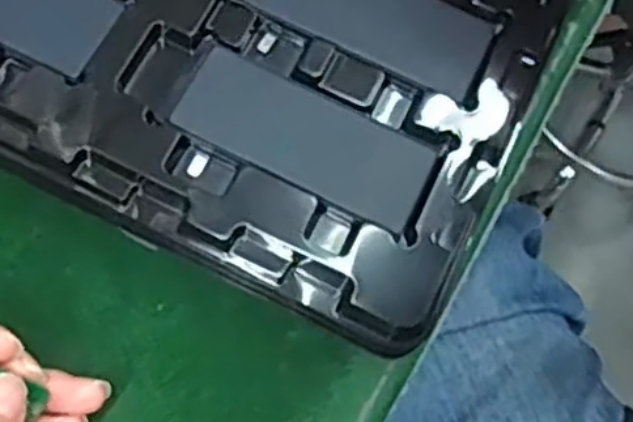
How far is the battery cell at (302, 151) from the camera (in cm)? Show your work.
Edges: (190, 82), (420, 197)
Real span ~ 9.2 cm
Span in pixels = sqrt((420 - 190)**2 + (197 - 82)**2) = 257 px
Focal length ~ 880 px
Depth = focal length * real span / span in pixels = 880 * 9.2 / 257 = 31.5 cm
